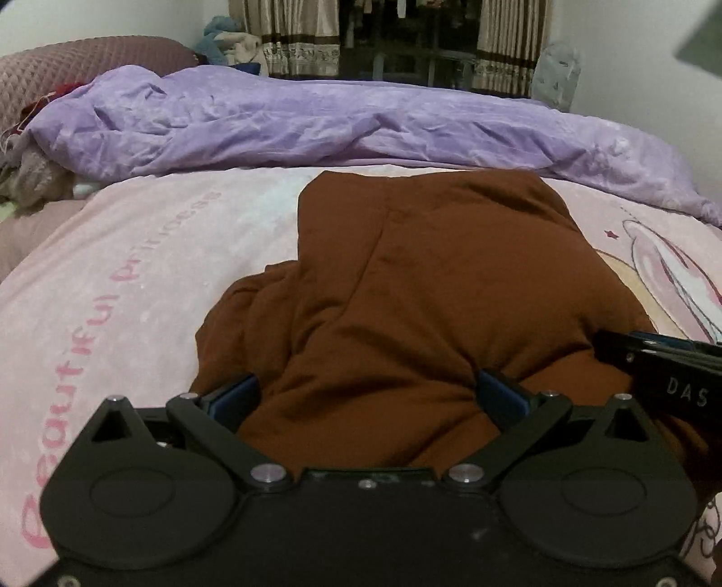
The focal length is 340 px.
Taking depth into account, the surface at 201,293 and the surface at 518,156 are 56.0 cm apart.
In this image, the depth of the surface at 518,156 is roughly 54.1 cm.
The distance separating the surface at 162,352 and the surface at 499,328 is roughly 21.4 cm.
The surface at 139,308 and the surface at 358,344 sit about 21.5 cm from each other.
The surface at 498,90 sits 206.3 cm from the camera.
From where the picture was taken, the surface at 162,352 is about 20.2 cm away.
